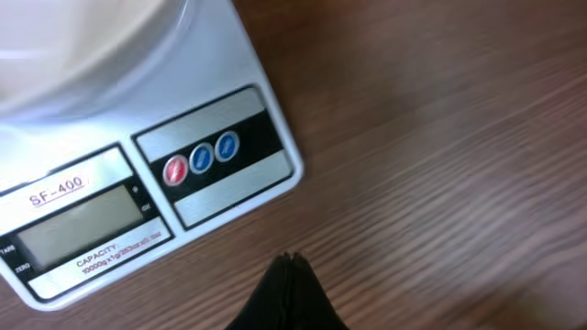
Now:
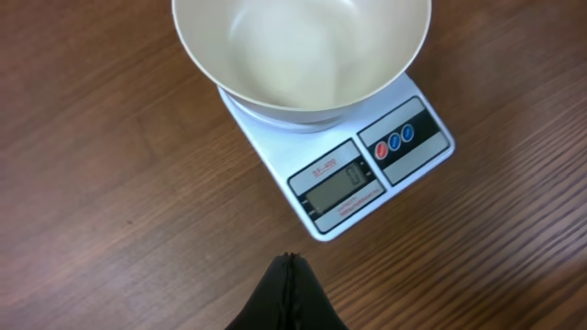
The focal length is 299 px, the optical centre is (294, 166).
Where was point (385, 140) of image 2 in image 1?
[185, 155]
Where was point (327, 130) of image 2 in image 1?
[71, 123]
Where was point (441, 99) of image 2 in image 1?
[307, 92]
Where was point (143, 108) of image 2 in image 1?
out of view
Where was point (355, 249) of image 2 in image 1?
[120, 311]
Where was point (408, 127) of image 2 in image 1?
[230, 137]
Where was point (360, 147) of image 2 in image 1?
[136, 161]
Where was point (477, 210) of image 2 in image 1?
[317, 261]
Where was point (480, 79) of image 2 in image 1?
[370, 72]
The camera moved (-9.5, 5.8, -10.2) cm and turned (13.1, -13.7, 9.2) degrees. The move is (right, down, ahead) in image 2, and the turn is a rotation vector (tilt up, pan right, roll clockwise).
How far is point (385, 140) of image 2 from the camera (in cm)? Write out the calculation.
Same point in image 1: (185, 155)
Lens distortion: small
With the camera's turn undone = (185, 155) rotated by (-13.1, 13.7, -9.2) degrees = (264, 234)
Disparity in x = 264 - 385 = -121 px
Pixels from centre = 264 - 294 = -30 px
Depth = (focal length * move right - pixels from centre * move ahead) / disparity = (299 * (-9.5) - (-30) * (-10.2)) / (-121) = (-2840.5 - 306) / (-121) = -3146.5 / (-121) = 26.0 cm
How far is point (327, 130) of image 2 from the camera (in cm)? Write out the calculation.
Same point in image 1: (71, 123)
Lens distortion: small
With the camera's turn undone = (71, 123) rotated by (-13.1, 13.7, -9.2) degrees = (168, 219)
Disparity in x = 168 - 327 = -159 px
Pixels from centre = 168 - 294 = -126 px
Depth = (focal length * move right - pixels from centre * move ahead) / disparity = (299 * (-9.5) - (-126) * (-10.2)) / (-159) = (-2840.5 - 1285.2) / (-159) = -4125.7 / (-159) = 25.9 cm
